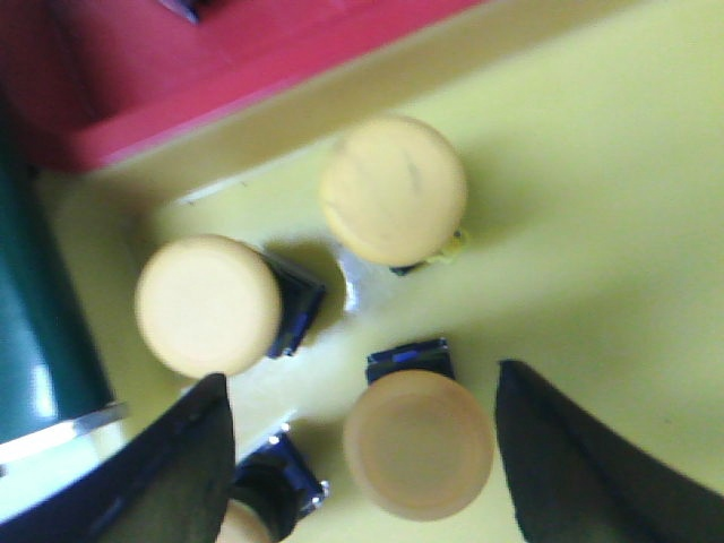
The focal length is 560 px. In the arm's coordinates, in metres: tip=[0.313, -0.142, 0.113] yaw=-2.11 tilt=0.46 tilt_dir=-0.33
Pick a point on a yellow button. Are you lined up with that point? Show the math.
Yellow button: at (207, 293)
Where the gripper would land: (382, 392)
Error right in the picture ~ -0.045 m
Error up in the picture ~ 0.026 m
Picture right, in the arm's axes = (cos(yaw), sin(yaw)) = (cos(-2.11), sin(-2.11)) = (-0.513, -0.858)
Picture up, in the arm's axes = (-sin(yaw), cos(yaw)) = (0.858, -0.513)
Move = error right * picture right + error up * picture up = -0.045 * (-0.513, -0.858) + 0.026 * (0.858, -0.513) = (0.045, 0.025) m
Target = tip + move = (0.313, -0.142) + (0.045, 0.025) = (0.358, -0.117) m
Distance to move = sqrt(0.045**2 + 0.025**2) = 0.051 m
Lined up (within 0.02 m)? 0.051 >= 0.02, so no
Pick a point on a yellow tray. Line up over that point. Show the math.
Yellow tray: at (579, 108)
Where the gripper would land: (382, 392)
Error right in the picture ~ 0.070 m
Error up in the picture ~ 0.095 m
Picture right, in the arm's axes = (cos(yaw), sin(yaw)) = (cos(-2.11), sin(-2.11)) = (-0.513, -0.858)
Picture up, in the arm's axes = (-sin(yaw), cos(yaw)) = (0.858, -0.513)
Move = error right * picture right + error up * picture up = 0.070 * (-0.513, -0.858) + 0.095 * (0.858, -0.513) = (0.046, -0.109) m
Target = tip + move = (0.313, -0.142) + (0.046, -0.109) = (0.359, -0.251) m
Distance to move = sqrt(0.046**2 + (-0.109)**2) = 0.118 m
Lined up before the move (within 0.02 m)? 0.118 >= 0.02, so no
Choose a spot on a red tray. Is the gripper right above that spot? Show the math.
Red tray: at (106, 78)
Where the gripper would land: (382, 392)
Error right in the picture ~ -0.114 m
Error up in the picture ~ 0.117 m
Picture right, in the arm's axes = (cos(yaw), sin(yaw)) = (cos(-2.11), sin(-2.11)) = (-0.513, -0.858)
Picture up, in the arm's axes = (-sin(yaw), cos(yaw)) = (0.858, -0.513)
Move = error right * picture right + error up * picture up = -0.114 * (-0.513, -0.858) + 0.117 * (0.858, -0.513) = (0.159, 0.038) m
Target = tip + move = (0.313, -0.142) + (0.159, 0.038) = (0.472, -0.104) m
Distance to move = sqrt(0.159**2 + 0.038**2) = 0.163 m
Lined up (within 0.02 m)? 0.163 >= 0.02, so no
